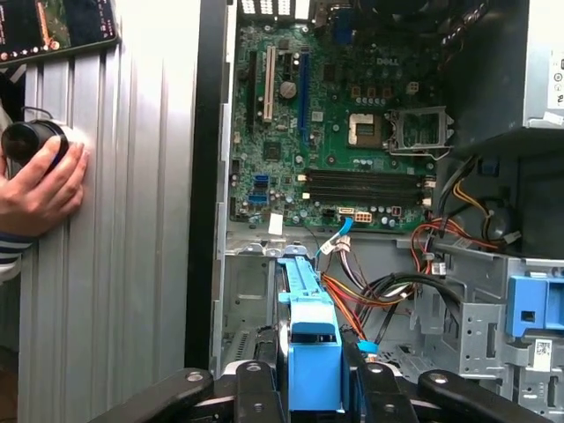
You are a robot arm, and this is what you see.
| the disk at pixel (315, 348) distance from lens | 0.137 m. |
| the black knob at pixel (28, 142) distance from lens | 0.388 m. |
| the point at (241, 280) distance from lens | 0.436 m. |
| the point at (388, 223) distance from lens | 0.419 m. |
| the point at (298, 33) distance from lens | 0.416 m. |
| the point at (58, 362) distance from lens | 0.438 m. |
